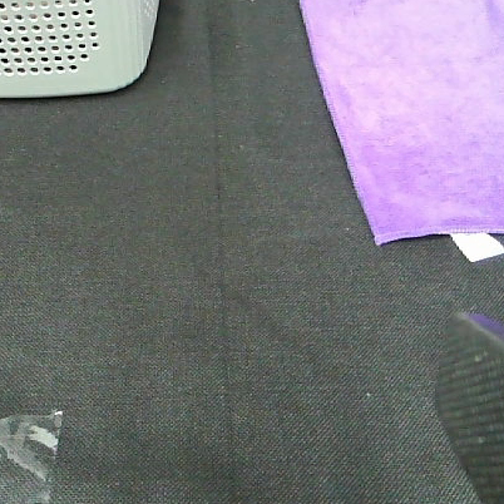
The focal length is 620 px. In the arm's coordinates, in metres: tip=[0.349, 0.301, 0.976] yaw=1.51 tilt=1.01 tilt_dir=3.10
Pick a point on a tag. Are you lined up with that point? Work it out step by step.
Tag: at (480, 247)
Spot straight below the gripper: below the image
Offset right in the image: about 0.170 m
Offset up in the image: about 0.156 m
Image right, in the arm's axes = (cos(yaw), sin(yaw)) = (cos(1.51), sin(1.51)) = (0.061, 0.998)
Image up, in the arm's axes = (-sin(yaw), cos(yaw)) = (-0.998, 0.061)
Move = offset right * image right + offset up * image up = 0.170 * (0.061, 0.998) + 0.156 * (-0.998, 0.061) = (-0.145, 0.179) m
Goal = tip + move = (0.349, 0.301) + (-0.145, 0.179) = (0.204, 0.480) m
Length of the move = sqrt((-0.145)^2 + 0.179^2) = 0.230 m
Lined up (within 0.02 m)? 0.230 >= 0.02, so no
